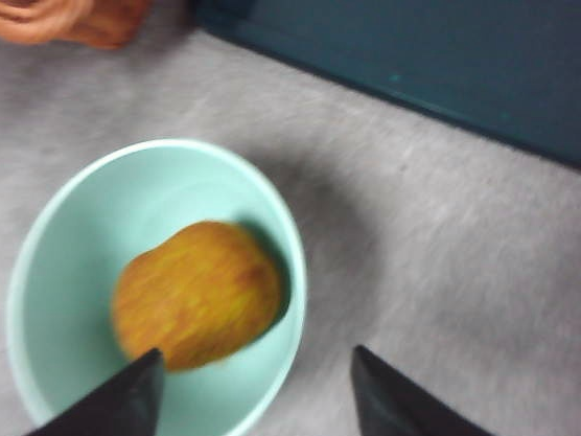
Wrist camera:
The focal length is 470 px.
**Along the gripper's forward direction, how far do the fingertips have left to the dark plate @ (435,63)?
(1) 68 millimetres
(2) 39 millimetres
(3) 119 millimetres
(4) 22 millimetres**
(3) 119 millimetres

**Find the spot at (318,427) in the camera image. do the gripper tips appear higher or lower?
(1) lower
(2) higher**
(2) higher

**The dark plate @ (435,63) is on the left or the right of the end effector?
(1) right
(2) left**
(1) right

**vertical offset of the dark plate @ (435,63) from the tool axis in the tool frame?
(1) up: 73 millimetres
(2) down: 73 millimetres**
(1) up: 73 millimetres

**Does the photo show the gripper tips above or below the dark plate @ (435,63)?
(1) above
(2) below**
(2) below

